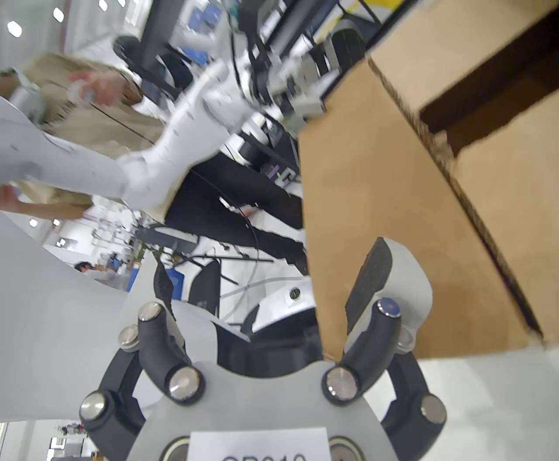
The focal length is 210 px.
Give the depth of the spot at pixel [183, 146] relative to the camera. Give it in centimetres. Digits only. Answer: 45
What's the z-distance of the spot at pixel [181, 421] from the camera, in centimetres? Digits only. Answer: 5
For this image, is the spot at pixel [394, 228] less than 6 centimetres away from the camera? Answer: no
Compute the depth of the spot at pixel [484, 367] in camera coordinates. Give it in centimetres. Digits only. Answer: 18
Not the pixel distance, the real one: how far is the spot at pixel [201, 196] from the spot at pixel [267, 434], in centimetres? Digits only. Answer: 78
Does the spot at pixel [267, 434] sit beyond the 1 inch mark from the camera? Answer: yes
